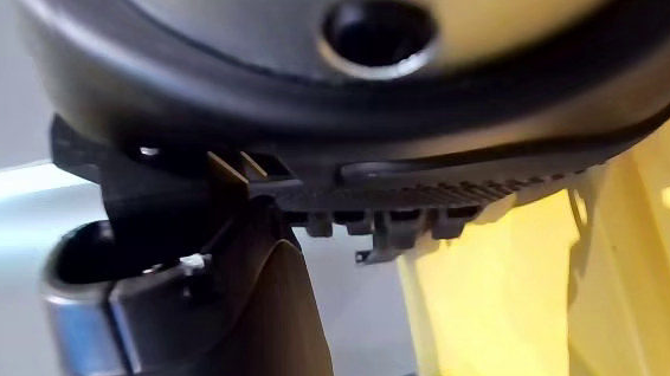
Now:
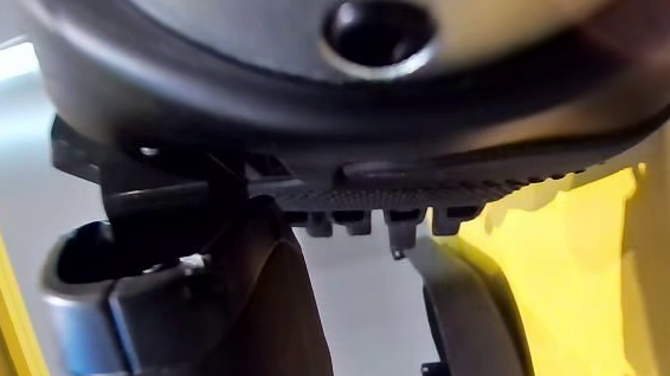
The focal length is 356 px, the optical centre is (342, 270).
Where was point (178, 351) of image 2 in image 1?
on the gripper
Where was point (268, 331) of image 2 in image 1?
on the gripper
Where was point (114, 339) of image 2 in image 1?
on the gripper
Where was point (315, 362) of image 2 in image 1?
on the gripper
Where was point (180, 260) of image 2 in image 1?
on the gripper
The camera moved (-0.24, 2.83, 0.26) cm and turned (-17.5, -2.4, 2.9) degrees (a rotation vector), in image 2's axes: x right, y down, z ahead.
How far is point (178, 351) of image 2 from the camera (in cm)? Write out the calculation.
In image 1: it moves with the camera, so can't triangulate
Depth by eye: about 5.1 cm
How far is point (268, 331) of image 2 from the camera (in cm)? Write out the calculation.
In image 1: it moves with the camera, so can't triangulate
Depth by eye: about 6.2 cm
